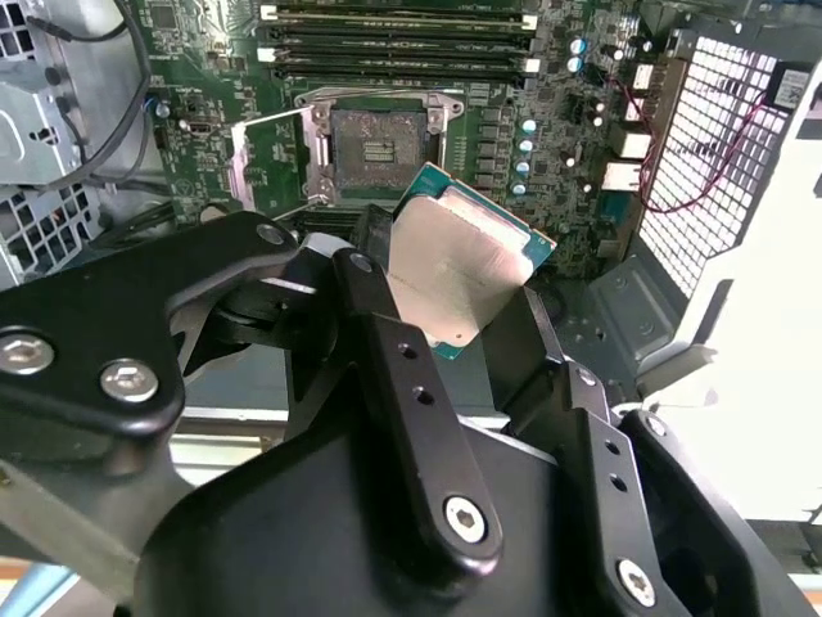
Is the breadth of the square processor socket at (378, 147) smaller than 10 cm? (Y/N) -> Y
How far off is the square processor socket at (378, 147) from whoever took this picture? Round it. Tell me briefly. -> Estimated at 32 cm.
